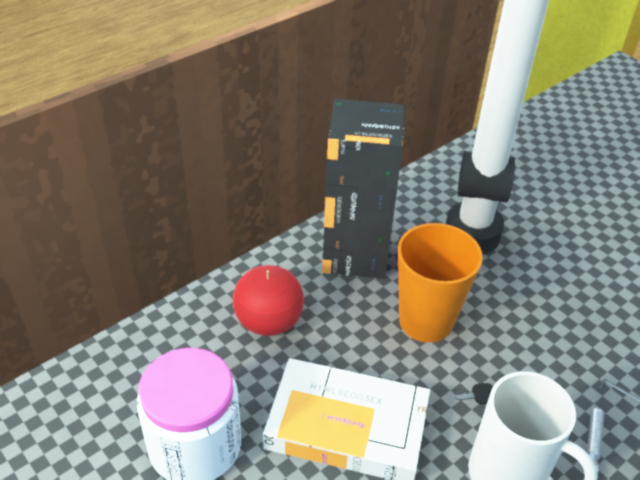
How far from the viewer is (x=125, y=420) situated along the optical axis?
76.0cm

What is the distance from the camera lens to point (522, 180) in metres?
1.041

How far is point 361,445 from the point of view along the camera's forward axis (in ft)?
2.351

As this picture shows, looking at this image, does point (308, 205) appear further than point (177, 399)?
Yes

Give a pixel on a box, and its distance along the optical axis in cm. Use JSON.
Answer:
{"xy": [347, 420], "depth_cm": 73.5}

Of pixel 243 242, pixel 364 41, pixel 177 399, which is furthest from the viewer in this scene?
pixel 243 242

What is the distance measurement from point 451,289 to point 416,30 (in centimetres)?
70.8

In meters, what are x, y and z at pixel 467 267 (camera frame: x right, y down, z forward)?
(0.155, 0.029, 0.814)

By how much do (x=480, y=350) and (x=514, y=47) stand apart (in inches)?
12.49

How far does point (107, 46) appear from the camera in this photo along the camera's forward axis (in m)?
2.810

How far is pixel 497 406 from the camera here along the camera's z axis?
70.7 cm

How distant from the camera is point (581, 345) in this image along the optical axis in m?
0.844

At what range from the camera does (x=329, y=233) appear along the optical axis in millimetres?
862

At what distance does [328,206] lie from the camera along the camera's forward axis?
834 millimetres

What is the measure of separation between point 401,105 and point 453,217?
0.589 ft

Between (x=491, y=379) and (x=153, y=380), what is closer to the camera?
(x=153, y=380)

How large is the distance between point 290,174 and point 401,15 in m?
0.324

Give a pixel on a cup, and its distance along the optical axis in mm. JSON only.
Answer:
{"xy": [438, 261], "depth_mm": 841}

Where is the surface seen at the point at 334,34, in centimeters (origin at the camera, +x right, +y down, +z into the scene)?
(2.3, -32.0, 120.8)
